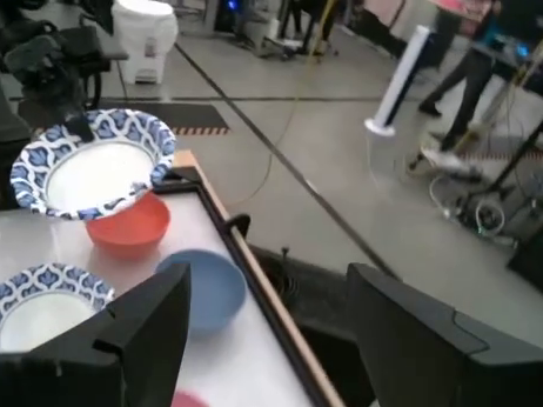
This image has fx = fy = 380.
- approach-axis distance from the jaw tips to the white blue-rimmed bowl near (122, 125) (cm): 39.2
- the patterned bowl near (80, 180) separation from fingertips (cm): 39.7
- L/R offset from the fingertips to the white blue-rimmed bowl near (122, 125) (cm; use signs: + is right): -14.7
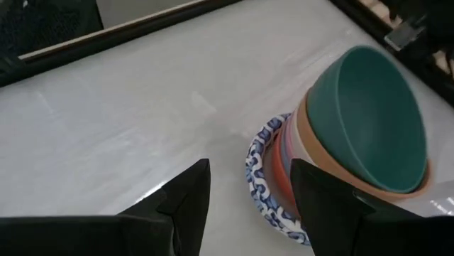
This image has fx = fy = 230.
- approach-axis distance from the jaw tips to the green bowl near (366, 120) (cm): 16.6
- the white blue-rimmed bowl near (259, 144) separation from fingertips (cm): 19.6
- L/R offset from the fingertips to the green bowl near (366, 120) (cm; positive means right): +15.4
